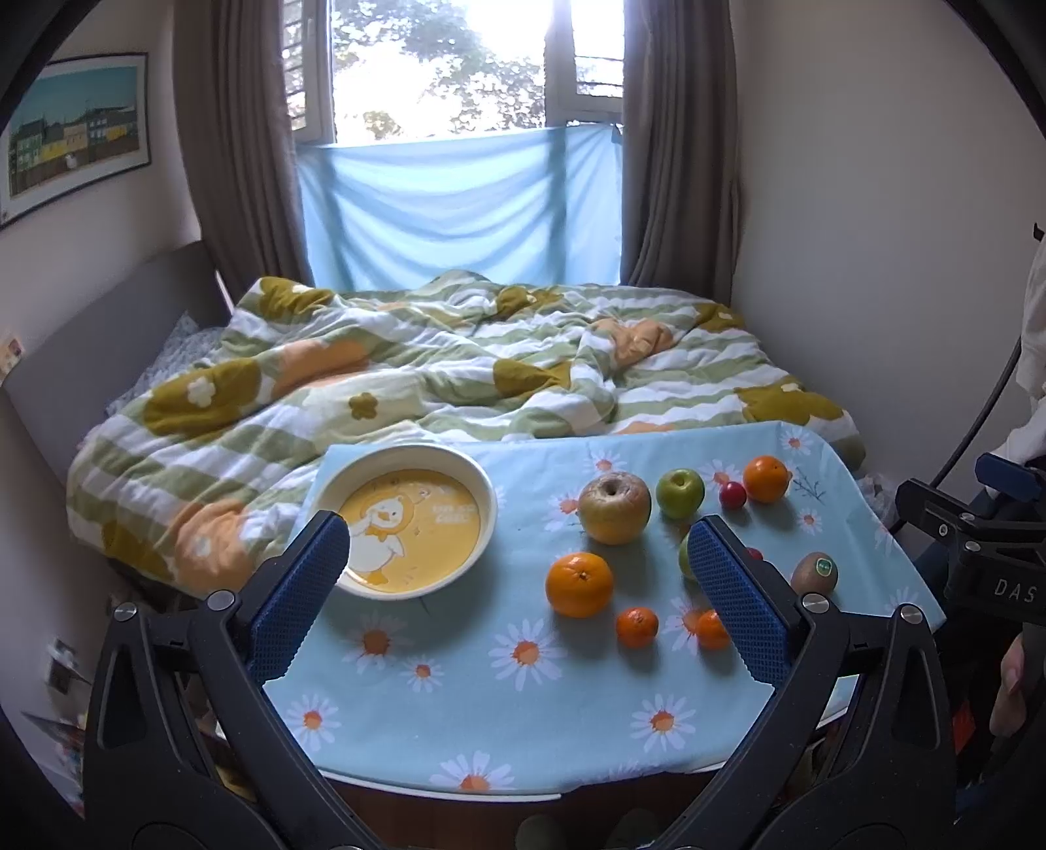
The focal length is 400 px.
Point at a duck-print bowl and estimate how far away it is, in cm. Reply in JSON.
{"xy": [419, 506], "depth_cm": 41.9}
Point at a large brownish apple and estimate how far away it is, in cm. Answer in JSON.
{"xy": [612, 503], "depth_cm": 35.0}
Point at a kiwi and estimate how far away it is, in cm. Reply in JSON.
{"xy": [815, 573], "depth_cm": 28.1}
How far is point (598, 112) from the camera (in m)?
1.253
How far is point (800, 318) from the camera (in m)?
0.989
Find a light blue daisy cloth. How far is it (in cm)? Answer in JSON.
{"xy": [466, 686], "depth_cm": 26.7}
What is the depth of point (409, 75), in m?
1.135
